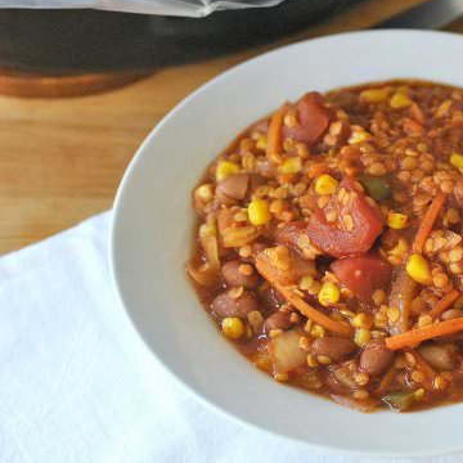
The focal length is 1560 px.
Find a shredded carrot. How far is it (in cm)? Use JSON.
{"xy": [458, 324], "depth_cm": 57.5}
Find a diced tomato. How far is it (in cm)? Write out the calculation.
Pixel: (346, 223)
Edges: (324, 251), (364, 194)
Size in the image = sqrt((364 - 324)**2 + (251 - 194)**2) = 70 px
Actual size ~ 2.6 cm
Depth = focal length * actual size / size in the image = 1560 * 2.6 / 70 = 57.9 cm
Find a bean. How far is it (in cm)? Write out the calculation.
Pixel: (234, 305)
Edges: (211, 308), (257, 302)
Size in the image = sqrt((257 - 211)**2 + (308 - 302)**2) = 46 px
Actual size ~ 1.8 cm
Depth = focal length * actual size / size in the image = 1560 * 1.8 / 46 = 61.0 cm
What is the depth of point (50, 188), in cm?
68.7
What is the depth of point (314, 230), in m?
0.590
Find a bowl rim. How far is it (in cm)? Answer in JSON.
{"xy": [410, 416], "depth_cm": 55.6}
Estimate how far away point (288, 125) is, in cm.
63.2
